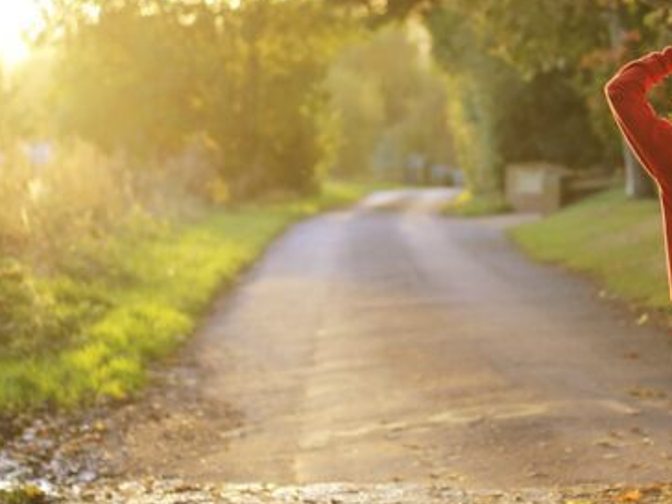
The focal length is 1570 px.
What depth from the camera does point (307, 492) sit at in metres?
9.11

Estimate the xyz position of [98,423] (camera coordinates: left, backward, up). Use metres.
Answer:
(1.79, -11.80, -1.29)

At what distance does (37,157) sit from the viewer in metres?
27.2

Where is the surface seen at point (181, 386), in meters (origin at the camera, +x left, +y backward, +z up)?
(1.38, -14.00, -1.20)

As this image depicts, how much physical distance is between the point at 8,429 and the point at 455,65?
3892 cm

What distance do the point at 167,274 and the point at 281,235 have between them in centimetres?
1603

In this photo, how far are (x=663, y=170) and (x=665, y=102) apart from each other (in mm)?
20399

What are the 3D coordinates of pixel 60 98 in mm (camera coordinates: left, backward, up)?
(9493, -53843, 5270)

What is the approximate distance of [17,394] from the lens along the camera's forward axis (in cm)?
1189

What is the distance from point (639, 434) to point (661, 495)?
217cm

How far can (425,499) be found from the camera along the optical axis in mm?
8773

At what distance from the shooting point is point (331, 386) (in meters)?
13.7

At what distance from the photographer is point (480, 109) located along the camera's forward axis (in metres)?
48.9

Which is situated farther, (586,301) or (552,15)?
(552,15)

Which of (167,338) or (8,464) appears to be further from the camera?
(167,338)

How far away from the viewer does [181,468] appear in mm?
10337

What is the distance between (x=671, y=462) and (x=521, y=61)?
21.3 metres

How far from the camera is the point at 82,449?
10.9 m

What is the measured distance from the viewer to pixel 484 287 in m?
22.7

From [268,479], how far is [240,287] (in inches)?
569

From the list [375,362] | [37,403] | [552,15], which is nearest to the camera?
[37,403]

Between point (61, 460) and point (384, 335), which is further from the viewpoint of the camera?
point (384, 335)

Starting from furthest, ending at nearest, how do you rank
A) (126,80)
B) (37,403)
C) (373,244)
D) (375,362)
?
(126,80) → (373,244) → (375,362) → (37,403)
